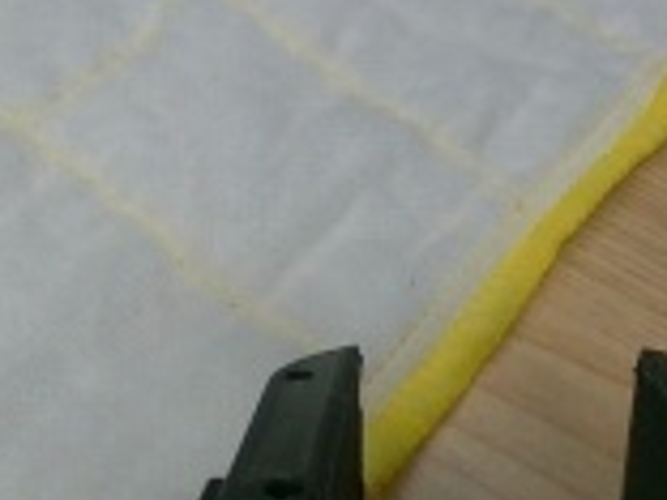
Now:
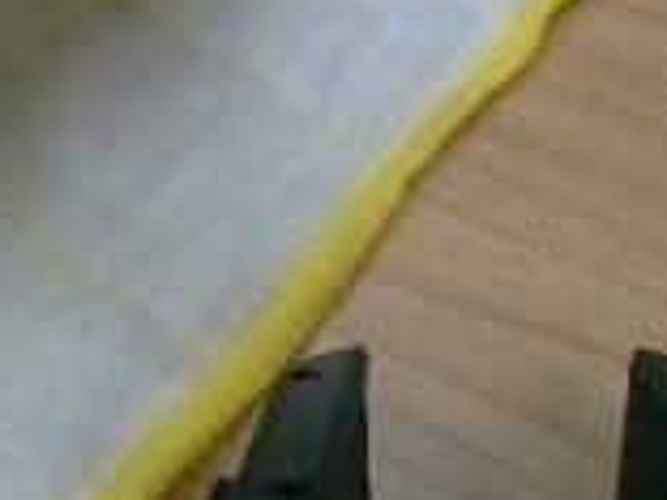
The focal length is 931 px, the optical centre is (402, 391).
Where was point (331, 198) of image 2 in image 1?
[489, 259]
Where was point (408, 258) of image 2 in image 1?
[563, 325]
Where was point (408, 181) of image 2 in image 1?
[560, 245]
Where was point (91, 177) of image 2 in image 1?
[258, 216]
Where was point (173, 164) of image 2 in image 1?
[336, 211]
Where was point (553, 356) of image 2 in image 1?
out of view
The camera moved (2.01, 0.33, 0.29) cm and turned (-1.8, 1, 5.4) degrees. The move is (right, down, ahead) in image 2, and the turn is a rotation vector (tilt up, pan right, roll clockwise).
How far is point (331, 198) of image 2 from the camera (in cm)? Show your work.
Same point in image 1: (489, 259)
Lens distortion: small
Without the rotation = (489, 259) rotated by (1.8, -1, -5.4) degrees = (459, 222)
Shift in x = 459 - 331 = 128 px
Pixels from centre = 459 - 402 = 57 px
Depth = (focal length * move right - pixels from centre * move ahead) / shift = (931 * 2.01 - 57 * 0.29) / 128 = (1871.31 - 16.53) / 128 = 1854.78 / 128 = 14.5 cm
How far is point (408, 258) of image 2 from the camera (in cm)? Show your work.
Same point in image 1: (563, 325)
Lens distortion: small
Without the rotation = (563, 325) rotated by (1.8, -1, -5.4) degrees = (538, 282)
Shift in x = 538 - 408 = 130 px
Pixels from centre = 538 - 402 = 136 px
Depth = (focal length * move right - pixels from centre * move ahead) / shift = (931 * 2.01 - 136 * 0.29) / 130 = (1871.31 - 39.44) / 130 = 1831.87 / 130 = 14.1 cm
